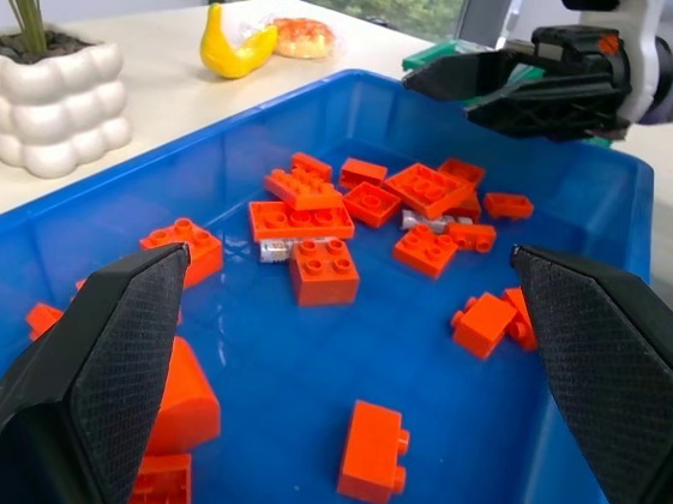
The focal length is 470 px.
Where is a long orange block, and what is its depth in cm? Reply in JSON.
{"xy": [162, 485], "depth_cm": 16.3}
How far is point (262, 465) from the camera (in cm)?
18.0
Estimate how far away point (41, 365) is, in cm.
6.0
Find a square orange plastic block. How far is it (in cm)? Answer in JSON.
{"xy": [371, 473], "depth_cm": 16.9}
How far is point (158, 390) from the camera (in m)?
0.083
